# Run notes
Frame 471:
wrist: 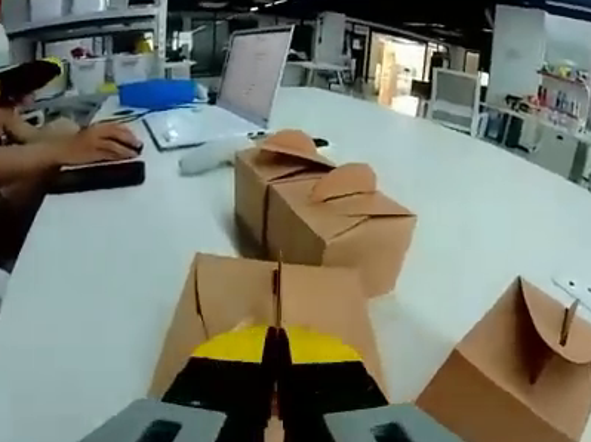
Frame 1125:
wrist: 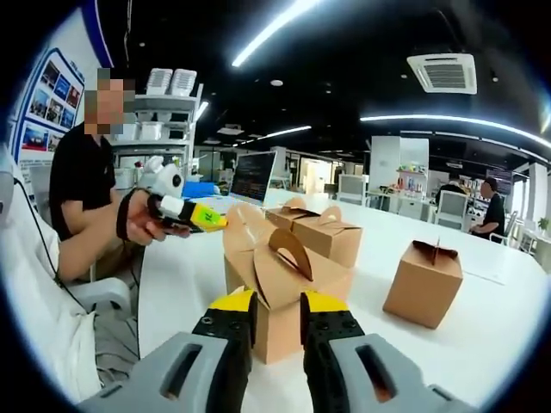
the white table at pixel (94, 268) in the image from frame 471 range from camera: 26 centimetres
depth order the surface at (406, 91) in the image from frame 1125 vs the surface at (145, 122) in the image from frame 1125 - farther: the surface at (406, 91) in the image from frame 1125
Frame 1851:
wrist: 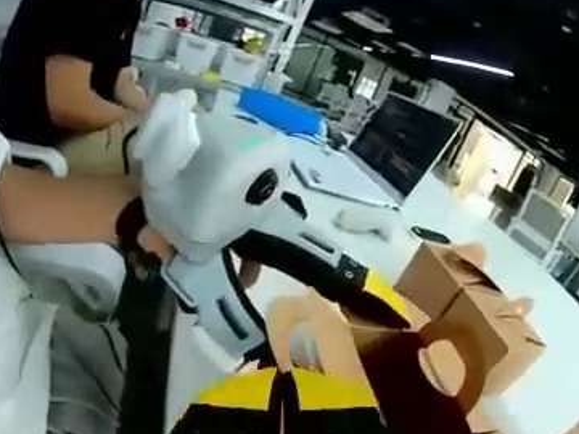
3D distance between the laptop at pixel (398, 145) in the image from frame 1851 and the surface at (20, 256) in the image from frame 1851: 82 centimetres
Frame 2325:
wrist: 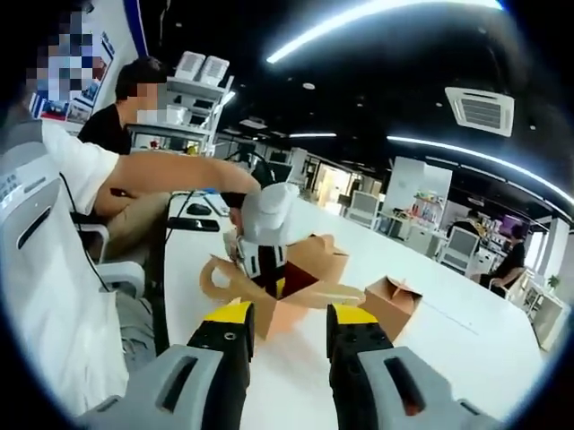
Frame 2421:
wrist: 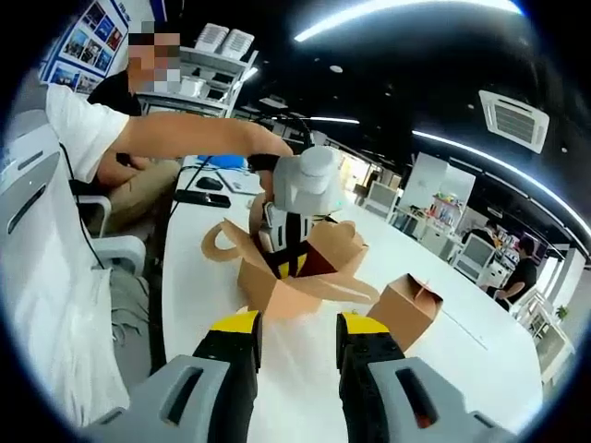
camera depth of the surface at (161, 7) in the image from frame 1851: 305 centimetres
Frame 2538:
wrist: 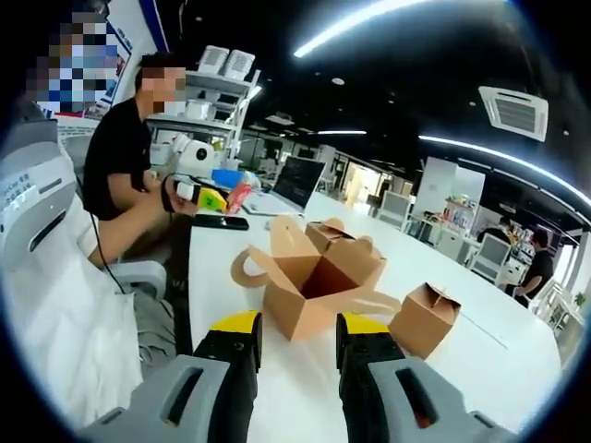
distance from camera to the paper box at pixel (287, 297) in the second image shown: 12 centimetres
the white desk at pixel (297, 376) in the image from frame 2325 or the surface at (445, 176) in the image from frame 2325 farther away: the surface at (445, 176) in the image from frame 2325
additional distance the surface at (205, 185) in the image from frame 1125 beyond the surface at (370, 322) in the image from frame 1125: 96 centimetres
